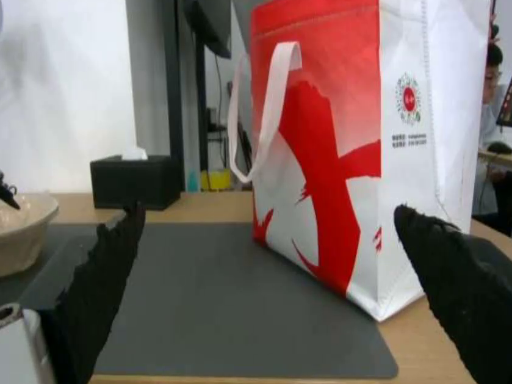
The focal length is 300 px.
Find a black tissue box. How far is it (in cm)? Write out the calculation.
Position in the image: (122, 182)
Endpoints: (91, 181), (180, 183)
Apparent span = sqrt((180 - 91)^2 + (183 - 181)^2) = 89 px
Actual span ≈ 22.8 cm
Depth = focal length * actual span / apparent span = 300 * 22.8 / 89 = 76.9 cm
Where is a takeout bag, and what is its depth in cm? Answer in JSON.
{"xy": [368, 79], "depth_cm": 32.1}
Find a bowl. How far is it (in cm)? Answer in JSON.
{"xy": [2, 237], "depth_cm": 41.3}
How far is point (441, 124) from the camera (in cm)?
36.1
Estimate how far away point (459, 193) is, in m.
0.386
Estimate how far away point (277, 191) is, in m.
0.428
